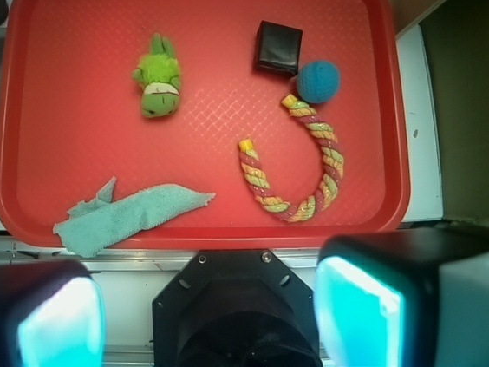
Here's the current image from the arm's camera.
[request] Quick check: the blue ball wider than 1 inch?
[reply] yes
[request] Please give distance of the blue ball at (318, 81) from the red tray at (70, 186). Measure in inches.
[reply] 10.4
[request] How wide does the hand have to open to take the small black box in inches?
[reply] 1.7
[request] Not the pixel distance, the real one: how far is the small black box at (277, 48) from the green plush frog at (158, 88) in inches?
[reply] 4.9
